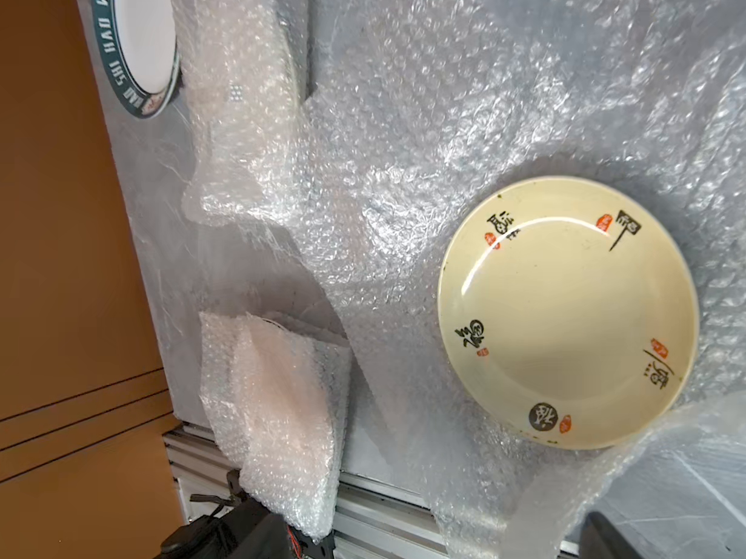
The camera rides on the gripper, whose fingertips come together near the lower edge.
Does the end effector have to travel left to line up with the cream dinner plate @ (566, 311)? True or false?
False.
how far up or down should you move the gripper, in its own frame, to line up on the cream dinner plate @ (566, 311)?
Down 1.1 inches.
